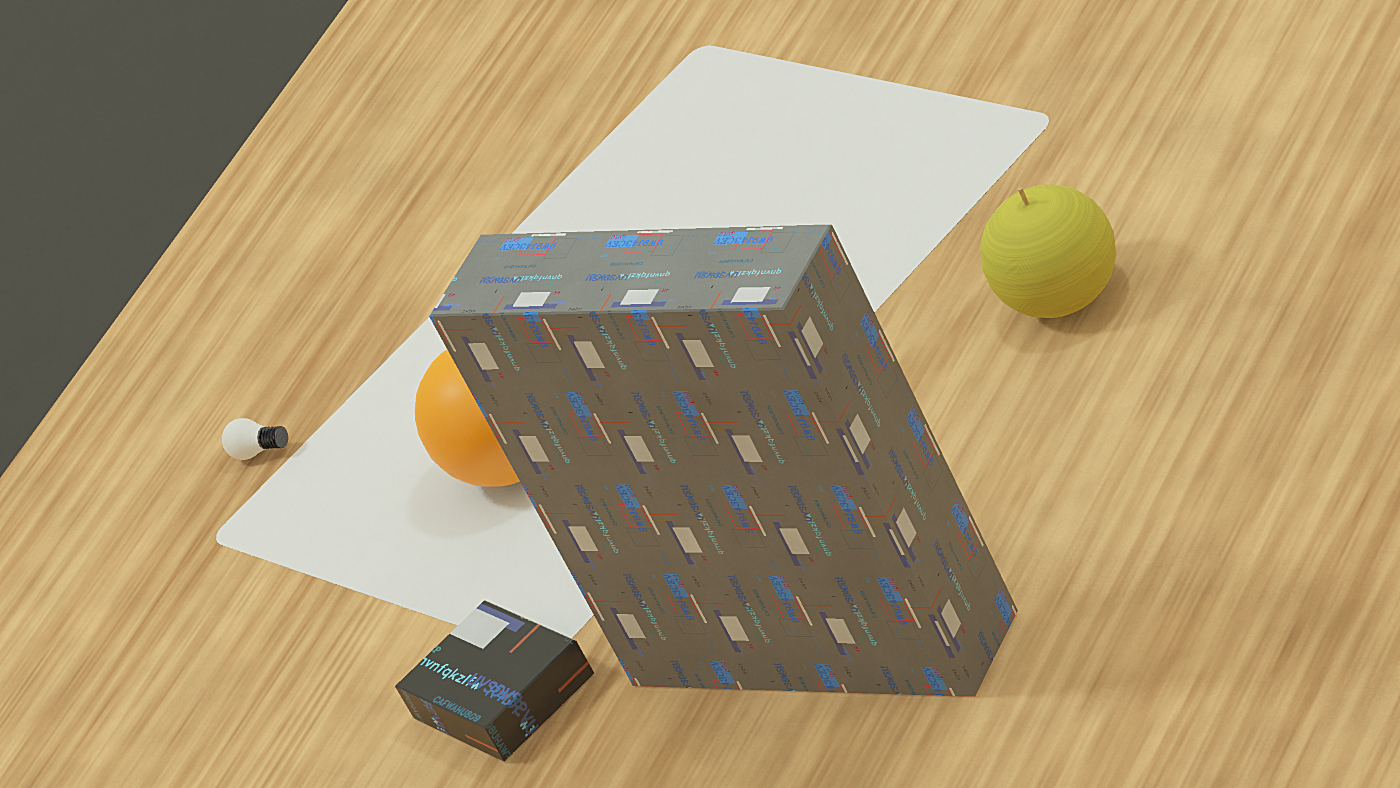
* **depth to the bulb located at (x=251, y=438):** 2.58 metres
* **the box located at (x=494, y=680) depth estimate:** 2.33 metres
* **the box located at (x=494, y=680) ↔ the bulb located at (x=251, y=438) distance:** 0.31 metres
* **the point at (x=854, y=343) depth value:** 2.13 metres
